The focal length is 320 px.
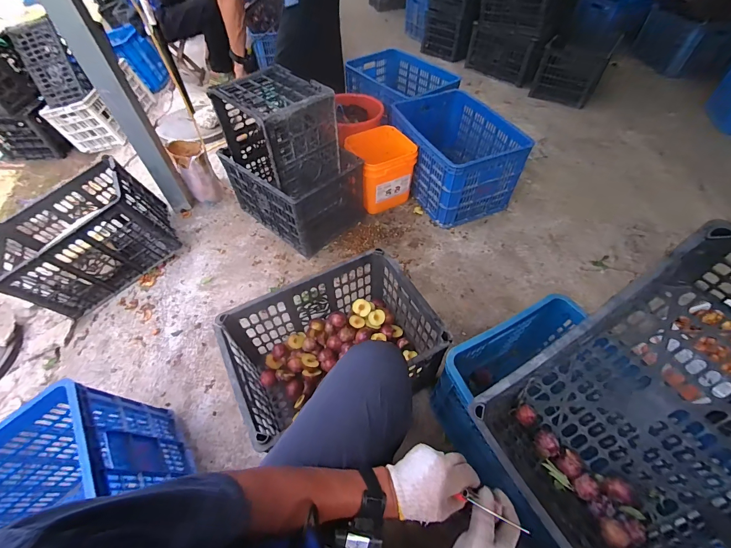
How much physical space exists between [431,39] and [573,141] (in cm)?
127.3

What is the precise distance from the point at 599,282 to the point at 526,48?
1.787 m

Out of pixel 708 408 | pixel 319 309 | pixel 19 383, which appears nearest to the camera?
pixel 708 408

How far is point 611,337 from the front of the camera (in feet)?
2.313

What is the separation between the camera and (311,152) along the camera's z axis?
1.362 metres

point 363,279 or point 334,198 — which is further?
point 334,198

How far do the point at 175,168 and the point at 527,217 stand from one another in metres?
1.514

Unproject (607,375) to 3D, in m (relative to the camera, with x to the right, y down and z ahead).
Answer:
(0.532, 0.224, 0.705)

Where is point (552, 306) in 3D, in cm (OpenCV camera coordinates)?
(47.2, 8.2, 81.2)

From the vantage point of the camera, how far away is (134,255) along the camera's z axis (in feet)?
3.965

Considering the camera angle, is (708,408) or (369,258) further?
(369,258)

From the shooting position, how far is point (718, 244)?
488 mm

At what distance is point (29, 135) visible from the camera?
1870 mm

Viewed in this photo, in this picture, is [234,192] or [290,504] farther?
[234,192]

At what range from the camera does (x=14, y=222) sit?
1.176 m

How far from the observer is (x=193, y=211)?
1.441m

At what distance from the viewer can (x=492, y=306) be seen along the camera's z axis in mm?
1112

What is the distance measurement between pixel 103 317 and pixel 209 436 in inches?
26.36

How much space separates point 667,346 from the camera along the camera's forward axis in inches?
26.06

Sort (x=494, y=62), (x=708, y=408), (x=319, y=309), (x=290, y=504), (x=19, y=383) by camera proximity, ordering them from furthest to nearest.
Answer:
(x=494, y=62), (x=19, y=383), (x=319, y=309), (x=708, y=408), (x=290, y=504)

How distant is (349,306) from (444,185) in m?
0.674

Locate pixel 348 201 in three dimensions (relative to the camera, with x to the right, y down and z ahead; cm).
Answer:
(-7.9, -32.9, 146.2)

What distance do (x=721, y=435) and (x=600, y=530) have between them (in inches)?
11.38
